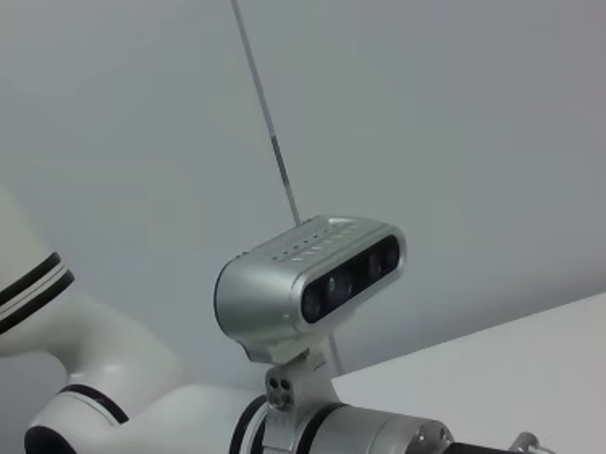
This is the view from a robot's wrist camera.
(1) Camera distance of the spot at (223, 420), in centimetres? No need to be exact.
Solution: 48 cm or so.
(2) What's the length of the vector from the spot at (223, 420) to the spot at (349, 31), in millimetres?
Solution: Close to 460 mm.
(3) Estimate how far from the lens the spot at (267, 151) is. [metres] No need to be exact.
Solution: The camera is 0.86 m from the spot at (267, 151).
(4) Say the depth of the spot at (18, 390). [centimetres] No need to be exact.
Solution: Depth: 85 cm.
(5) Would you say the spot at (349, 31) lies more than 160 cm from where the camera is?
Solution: No.
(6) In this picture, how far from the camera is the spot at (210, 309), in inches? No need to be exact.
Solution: Looks like 35 in.
